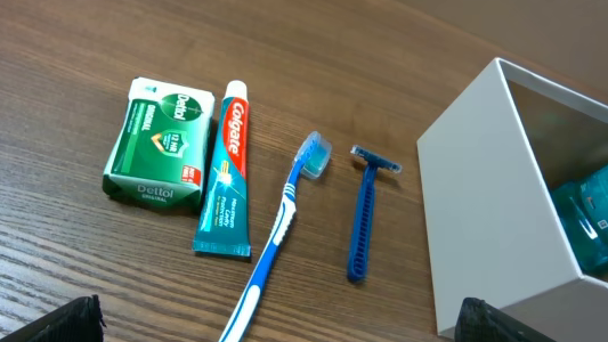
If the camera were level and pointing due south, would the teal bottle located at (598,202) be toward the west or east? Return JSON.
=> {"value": "west"}
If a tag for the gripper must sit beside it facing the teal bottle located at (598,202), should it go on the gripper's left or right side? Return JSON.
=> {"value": "right"}
